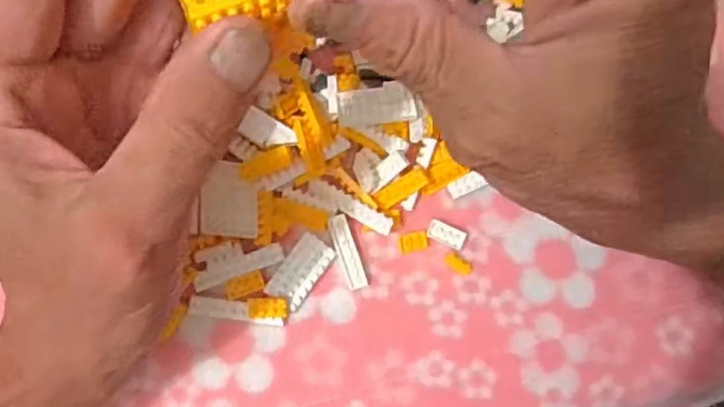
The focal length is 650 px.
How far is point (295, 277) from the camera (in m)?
0.268
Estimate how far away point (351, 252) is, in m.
0.273
